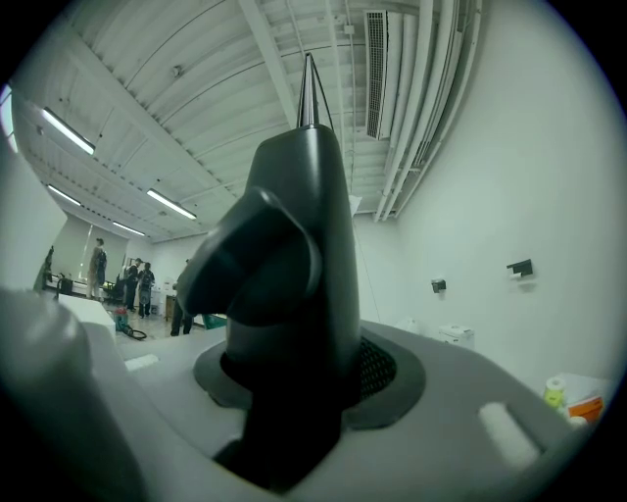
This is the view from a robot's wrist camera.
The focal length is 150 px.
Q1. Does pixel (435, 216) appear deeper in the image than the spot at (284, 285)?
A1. yes

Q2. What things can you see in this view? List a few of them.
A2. Dark device with pointed tip, ceiling lights, pipes, people, white wall

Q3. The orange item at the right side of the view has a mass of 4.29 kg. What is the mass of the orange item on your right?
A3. The orange item has a mass of 4.29 kg.

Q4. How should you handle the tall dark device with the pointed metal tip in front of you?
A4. Hold it by its wide dark body and keep clear of the pointed metal tip.

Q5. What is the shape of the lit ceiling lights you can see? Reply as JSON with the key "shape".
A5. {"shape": "long and straight"}

